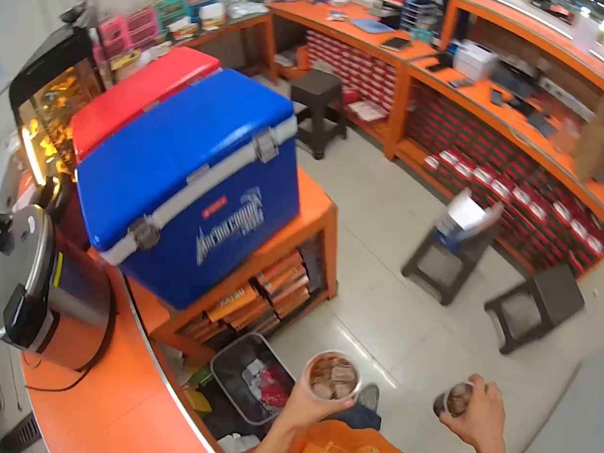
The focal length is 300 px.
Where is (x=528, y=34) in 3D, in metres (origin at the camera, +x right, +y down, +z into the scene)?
(1.149, -1.058, 1.002)

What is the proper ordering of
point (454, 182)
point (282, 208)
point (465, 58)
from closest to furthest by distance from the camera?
point (282, 208) → point (465, 58) → point (454, 182)

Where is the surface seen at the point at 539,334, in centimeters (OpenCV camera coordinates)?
(113.6, 55.3, 105.8)

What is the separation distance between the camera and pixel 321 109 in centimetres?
193.5

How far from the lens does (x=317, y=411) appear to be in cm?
39.0

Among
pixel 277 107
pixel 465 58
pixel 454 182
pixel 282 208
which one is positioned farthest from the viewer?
pixel 454 182

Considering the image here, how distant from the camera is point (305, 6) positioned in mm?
2227

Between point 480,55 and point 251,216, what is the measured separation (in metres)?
1.456

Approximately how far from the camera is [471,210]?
1.164m

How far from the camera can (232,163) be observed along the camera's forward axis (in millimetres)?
572

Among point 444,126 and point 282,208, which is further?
point 444,126

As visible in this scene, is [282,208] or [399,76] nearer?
[282,208]

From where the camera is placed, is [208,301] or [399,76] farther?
[399,76]

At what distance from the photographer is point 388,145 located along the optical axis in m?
2.024

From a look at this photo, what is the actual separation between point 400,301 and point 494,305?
549mm

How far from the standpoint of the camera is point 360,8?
1.990 metres

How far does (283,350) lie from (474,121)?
1.706m

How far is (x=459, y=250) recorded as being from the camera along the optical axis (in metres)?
1.186

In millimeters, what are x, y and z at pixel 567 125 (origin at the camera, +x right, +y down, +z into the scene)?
(1339, -536, 1025)

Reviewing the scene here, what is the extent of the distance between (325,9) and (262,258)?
2416 mm

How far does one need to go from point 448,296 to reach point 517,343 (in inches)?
18.90

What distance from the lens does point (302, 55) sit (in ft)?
8.609

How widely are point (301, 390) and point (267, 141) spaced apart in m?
0.464
